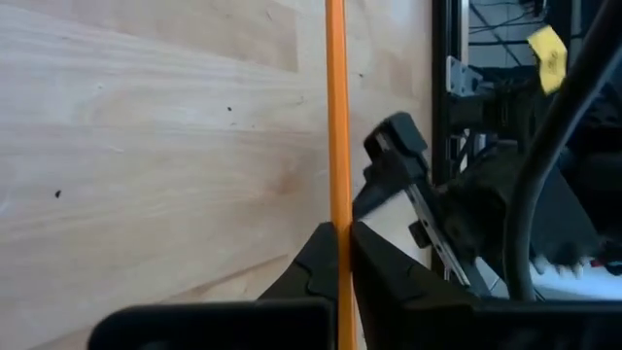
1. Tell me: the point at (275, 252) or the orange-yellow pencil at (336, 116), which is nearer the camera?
The orange-yellow pencil at (336, 116)
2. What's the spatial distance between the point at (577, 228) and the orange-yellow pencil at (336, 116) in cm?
About 15.3 cm
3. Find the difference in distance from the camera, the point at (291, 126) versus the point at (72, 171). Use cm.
About 10.4 cm
